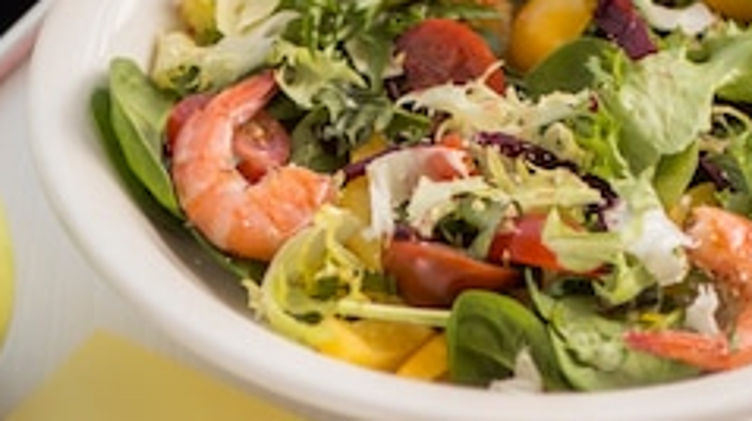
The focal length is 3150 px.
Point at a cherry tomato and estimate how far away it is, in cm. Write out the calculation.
Pixel: (438, 271)
Edge pixels: (385, 265), (514, 281)
Size in pixels = sqrt((514 - 385)**2 + (281 - 265)**2) = 130 px
True size ~ 2.9 cm
Depth = focal length * true size / size in pixels = 3150 * 2.9 / 130 = 70.3 cm
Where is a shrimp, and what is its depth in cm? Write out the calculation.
Pixel: (228, 183)
Edge pixels: (206, 102), (272, 256)
Size in pixels = sqrt((272 - 206)**2 + (256 - 102)**2) = 168 px
True size ~ 3.8 cm
Depth = focal length * true size / size in pixels = 3150 * 3.8 / 168 = 71.2 cm
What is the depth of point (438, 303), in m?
0.700
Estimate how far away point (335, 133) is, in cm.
72.9
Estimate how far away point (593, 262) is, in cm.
69.0
